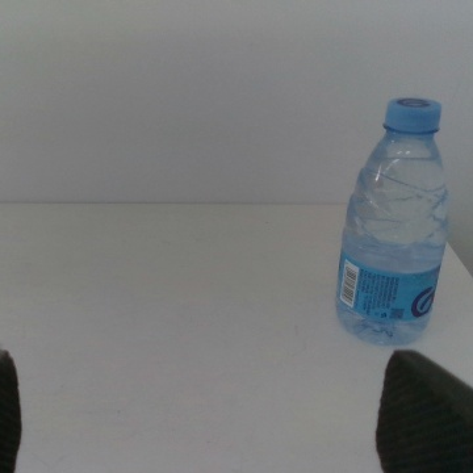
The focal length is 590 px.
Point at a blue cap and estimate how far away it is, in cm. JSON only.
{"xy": [411, 117], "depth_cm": 35.3}
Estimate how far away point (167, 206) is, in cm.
64.7
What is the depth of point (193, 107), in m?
0.606
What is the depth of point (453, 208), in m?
0.637
